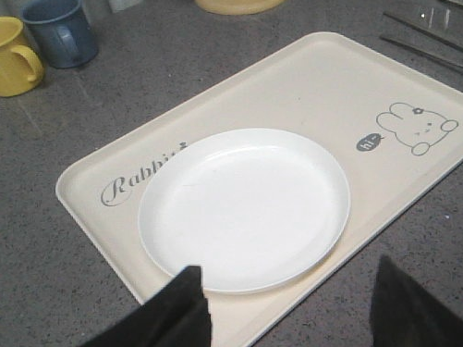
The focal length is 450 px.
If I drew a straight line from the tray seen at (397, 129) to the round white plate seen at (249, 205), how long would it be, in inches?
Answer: about 6.9 inches
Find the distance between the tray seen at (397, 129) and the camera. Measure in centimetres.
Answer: about 46.5 centimetres
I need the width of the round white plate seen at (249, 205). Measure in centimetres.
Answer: about 18.0 centimetres
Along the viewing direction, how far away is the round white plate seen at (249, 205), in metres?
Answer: about 0.407 metres
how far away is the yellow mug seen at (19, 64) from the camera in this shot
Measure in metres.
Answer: about 0.536 metres
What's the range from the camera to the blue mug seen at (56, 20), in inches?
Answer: about 21.2 inches
